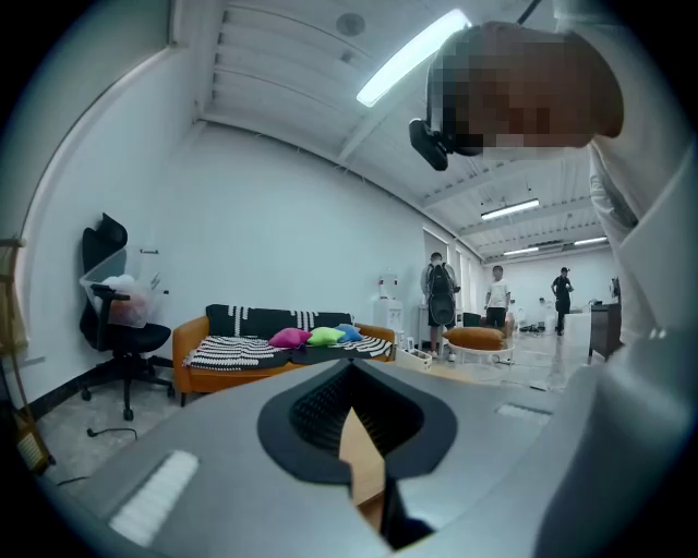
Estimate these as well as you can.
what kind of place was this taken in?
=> a large white indoor room
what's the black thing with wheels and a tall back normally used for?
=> sitting on
Give the 3D distance separating point 339,346 and point 465,241. Reply in plain English.
=> The 3D distance between point 339,346 and point 465,241 comes to 4.85 meters.
I need to know: is point 320,210 nearer the camera than point 478,208 is? (Y/N)
=> Y.
Does the camera see the orange sofa at 273,350 from a shorter distance than point 339,220? (Y/N)
=> Y.
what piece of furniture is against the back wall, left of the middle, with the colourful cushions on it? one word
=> sofa
How far is the orange sofa at 273,350 to point 401,149? Reply in plain English.
=> The orange sofa at 273,350 and point 401,149 sit about 2.78 meters from each other.
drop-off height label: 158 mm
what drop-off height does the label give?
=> the label gives a drop-off height of 158 mm.
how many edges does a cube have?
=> twelve edges
